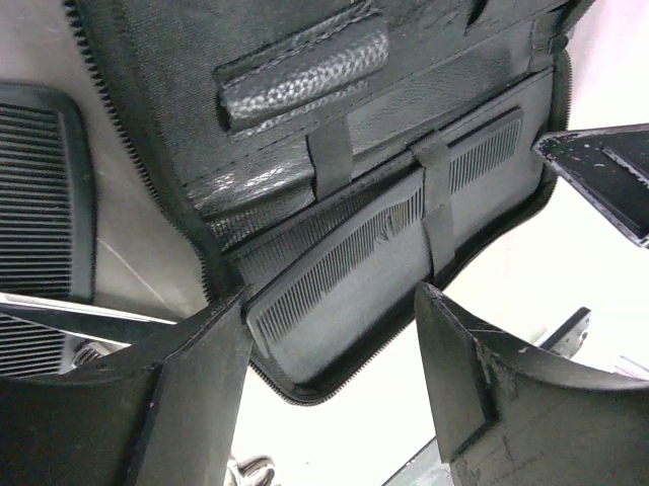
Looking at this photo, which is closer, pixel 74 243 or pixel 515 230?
pixel 74 243

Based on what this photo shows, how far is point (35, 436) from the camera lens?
0.047 metres

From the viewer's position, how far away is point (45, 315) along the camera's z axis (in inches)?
4.75

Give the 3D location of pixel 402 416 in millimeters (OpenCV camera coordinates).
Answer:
(55, 133, 302)

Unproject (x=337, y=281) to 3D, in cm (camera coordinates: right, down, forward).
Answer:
(0.3, 1.7, 17.2)

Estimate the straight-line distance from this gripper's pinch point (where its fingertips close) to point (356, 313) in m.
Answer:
0.044

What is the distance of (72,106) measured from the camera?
10.3 cm

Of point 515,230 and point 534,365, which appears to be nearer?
point 534,365

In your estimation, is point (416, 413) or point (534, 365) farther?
point (416, 413)

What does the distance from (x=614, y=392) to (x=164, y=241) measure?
128 mm

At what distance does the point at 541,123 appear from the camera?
8.99 inches

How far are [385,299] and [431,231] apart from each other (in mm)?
41

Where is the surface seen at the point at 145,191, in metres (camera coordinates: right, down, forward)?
(-0.058, -0.016, 0.124)

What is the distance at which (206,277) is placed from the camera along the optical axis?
139 mm

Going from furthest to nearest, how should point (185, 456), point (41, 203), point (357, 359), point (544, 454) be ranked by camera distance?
point (357, 359) > point (41, 203) > point (185, 456) > point (544, 454)

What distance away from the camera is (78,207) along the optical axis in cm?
11.3

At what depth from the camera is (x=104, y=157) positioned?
0.114m

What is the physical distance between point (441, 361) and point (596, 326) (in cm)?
55.5

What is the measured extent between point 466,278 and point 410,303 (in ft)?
0.256

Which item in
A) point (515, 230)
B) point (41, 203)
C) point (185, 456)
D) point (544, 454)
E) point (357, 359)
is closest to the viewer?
point (544, 454)

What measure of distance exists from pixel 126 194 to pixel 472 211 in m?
0.171

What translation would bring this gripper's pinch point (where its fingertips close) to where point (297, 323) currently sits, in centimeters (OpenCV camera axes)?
(-1.4, 1.5, 1.8)

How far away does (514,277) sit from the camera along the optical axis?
0.318 metres

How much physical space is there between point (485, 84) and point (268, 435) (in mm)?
210

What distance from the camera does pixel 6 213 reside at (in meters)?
0.105

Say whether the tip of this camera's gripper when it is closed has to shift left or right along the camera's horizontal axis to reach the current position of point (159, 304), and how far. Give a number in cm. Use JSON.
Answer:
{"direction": "left", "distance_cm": 6.3}

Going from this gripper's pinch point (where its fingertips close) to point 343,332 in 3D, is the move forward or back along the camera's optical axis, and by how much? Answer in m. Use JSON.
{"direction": "forward", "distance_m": 0.039}
